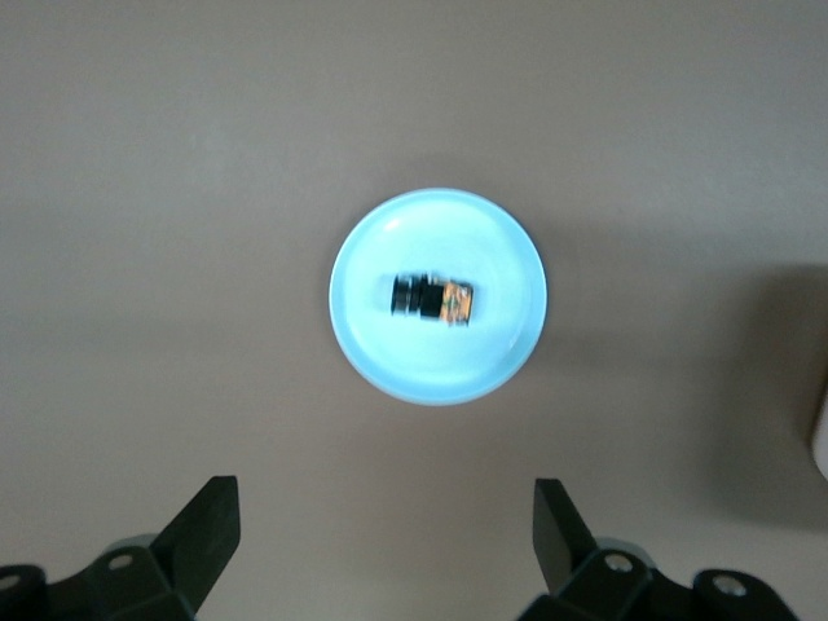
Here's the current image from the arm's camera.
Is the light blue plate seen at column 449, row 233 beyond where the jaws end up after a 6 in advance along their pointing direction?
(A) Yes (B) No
A
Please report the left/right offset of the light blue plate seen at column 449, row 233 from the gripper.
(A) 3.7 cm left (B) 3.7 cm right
B
